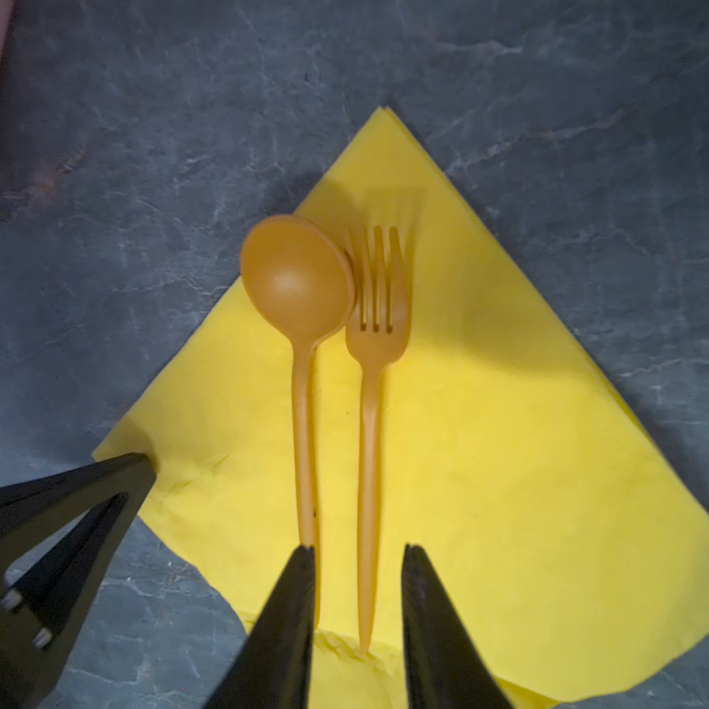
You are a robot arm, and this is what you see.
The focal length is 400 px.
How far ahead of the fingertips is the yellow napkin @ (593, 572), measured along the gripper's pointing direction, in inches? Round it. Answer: 1 in.
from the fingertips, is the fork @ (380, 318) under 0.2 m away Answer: yes
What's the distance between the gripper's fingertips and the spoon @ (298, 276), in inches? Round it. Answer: Around 3 in to the spoon @ (298, 276).
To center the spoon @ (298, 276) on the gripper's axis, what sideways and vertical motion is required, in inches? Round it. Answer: Move the gripper 1 in left and 2 in up.
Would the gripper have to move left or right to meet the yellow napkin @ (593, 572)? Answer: Easy: right.
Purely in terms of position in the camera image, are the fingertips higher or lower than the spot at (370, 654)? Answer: In the camera image, the fingertips appear higher than the spot at (370, 654).
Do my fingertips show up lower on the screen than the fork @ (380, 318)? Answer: Yes.
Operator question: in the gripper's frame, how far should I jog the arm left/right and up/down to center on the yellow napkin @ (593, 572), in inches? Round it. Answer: Move 3 in right and 2 in down.
